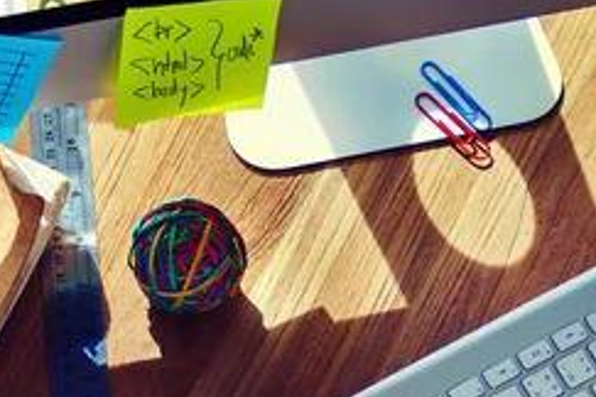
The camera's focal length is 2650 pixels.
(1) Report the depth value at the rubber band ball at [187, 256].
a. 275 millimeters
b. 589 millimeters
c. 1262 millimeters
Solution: c
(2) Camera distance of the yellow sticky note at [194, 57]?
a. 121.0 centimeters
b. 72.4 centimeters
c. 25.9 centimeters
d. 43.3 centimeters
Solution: a
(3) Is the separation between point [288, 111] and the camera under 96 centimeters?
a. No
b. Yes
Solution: a
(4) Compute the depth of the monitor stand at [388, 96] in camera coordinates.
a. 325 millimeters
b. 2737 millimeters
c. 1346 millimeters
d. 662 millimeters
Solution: c
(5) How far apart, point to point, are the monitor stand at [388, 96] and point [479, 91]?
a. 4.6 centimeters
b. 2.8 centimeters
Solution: a
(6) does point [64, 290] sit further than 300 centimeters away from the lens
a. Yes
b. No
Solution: b
